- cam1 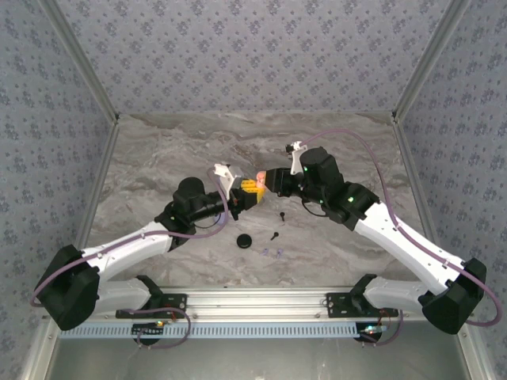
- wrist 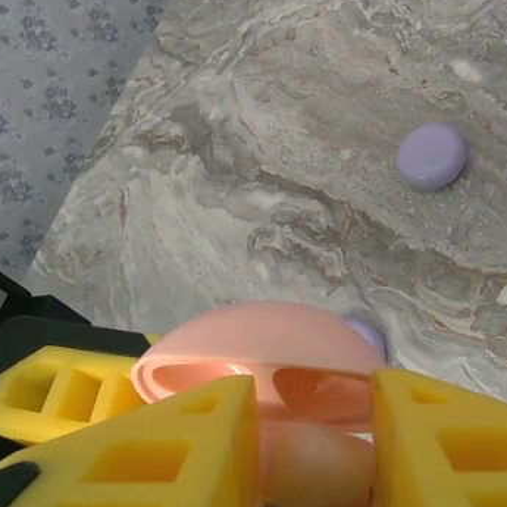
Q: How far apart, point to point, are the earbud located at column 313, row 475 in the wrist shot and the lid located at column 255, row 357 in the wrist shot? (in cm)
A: Approximately 2.2 cm.
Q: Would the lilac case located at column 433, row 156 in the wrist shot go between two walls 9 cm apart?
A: Yes.
